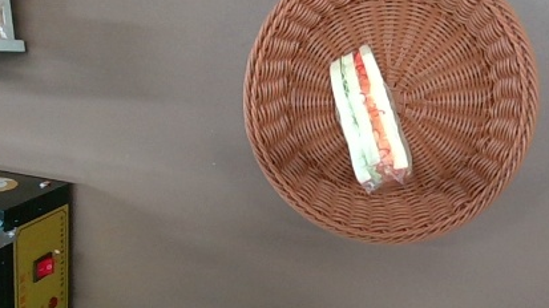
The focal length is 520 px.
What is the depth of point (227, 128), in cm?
58.9
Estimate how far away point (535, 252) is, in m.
0.598
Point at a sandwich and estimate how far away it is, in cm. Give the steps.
Position in the image: (367, 120)
Endpoints: (341, 127), (394, 109)
Size in the image = √((394 − 341)² + (127 − 109)²) = 56 px
Real size ≈ 5.2 cm
Depth = focal length × real size / size in the image = 520 × 5.2 / 56 = 48.3 cm
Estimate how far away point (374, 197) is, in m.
0.582
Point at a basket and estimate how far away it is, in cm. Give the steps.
Position in the image: (491, 48)
Endpoints: (243, 95), (537, 95)
Size in the image = 537 − 243 = 294 px
Real size ≈ 29.2 cm
Depth = focal length × real size / size in the image = 520 × 29.2 / 294 = 51.6 cm
